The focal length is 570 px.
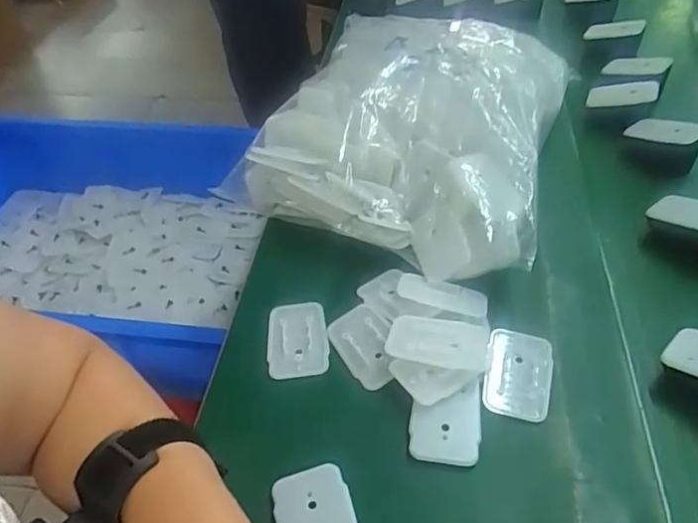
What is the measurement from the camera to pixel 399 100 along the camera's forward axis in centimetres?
48.7

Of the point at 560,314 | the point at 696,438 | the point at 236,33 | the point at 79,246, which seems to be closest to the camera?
the point at 696,438

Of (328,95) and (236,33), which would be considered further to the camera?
(236,33)

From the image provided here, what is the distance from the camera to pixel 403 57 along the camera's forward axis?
51.5 cm

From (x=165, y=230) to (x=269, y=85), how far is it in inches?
17.14

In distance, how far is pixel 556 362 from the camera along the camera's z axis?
1.301 feet

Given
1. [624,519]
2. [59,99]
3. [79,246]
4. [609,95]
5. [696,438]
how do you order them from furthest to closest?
[59,99], [79,246], [609,95], [696,438], [624,519]

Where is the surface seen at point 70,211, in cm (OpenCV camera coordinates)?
(-41.7, -7.5, 86.2)

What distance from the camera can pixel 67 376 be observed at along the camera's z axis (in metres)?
0.301

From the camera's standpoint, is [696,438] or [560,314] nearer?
[696,438]

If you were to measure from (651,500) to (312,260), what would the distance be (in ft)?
0.978

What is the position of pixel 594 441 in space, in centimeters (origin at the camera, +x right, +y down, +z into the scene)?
(15.5, 11.4, 35.9)

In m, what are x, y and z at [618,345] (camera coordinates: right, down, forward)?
(0.198, 0.062, 0.416)

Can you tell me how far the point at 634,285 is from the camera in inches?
18.08

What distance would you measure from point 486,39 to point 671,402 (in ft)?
1.112

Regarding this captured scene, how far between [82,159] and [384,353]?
70.1cm

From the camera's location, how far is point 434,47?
51.3cm

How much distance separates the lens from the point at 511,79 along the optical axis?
492 millimetres

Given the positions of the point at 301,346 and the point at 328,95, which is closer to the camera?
the point at 301,346

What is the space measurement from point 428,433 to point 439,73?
11.87 inches

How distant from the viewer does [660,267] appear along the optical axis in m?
0.467

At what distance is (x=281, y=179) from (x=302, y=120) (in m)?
0.058

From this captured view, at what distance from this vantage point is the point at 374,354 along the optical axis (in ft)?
1.358
